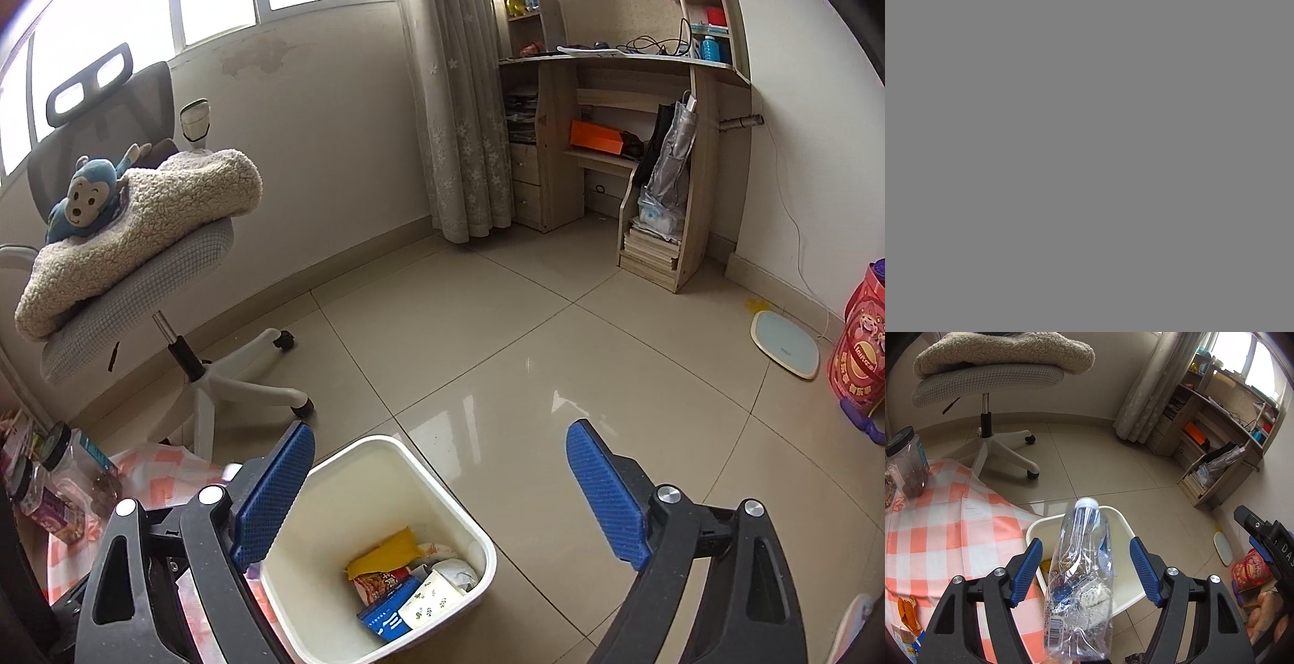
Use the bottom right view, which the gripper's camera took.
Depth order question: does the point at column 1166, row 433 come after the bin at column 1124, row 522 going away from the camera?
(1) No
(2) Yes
2
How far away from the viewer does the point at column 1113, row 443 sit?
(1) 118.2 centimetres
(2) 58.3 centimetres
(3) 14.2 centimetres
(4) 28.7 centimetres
1
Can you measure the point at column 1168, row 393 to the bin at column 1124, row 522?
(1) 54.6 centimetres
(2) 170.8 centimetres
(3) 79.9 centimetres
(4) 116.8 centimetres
4
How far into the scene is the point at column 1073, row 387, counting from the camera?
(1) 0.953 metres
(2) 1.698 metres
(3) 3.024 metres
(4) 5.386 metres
1
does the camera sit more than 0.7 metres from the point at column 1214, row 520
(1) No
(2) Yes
2
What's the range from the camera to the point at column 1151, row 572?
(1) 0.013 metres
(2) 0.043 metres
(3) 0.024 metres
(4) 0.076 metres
4
